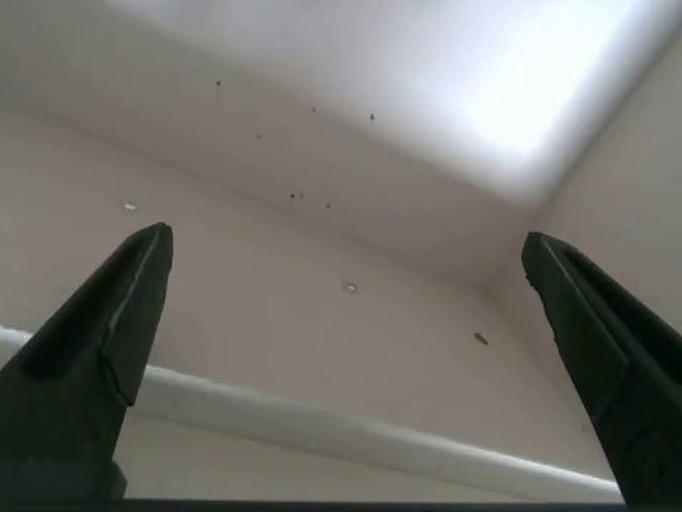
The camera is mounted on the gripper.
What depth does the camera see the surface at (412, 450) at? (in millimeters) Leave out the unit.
162
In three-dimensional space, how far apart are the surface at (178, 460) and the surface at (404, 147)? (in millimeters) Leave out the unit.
168
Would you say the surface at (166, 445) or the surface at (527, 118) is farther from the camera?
surface at (527, 118)
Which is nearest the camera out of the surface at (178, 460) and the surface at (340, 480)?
surface at (178, 460)
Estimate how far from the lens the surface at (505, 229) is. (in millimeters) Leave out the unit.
260
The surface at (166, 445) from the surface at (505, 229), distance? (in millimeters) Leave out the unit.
203
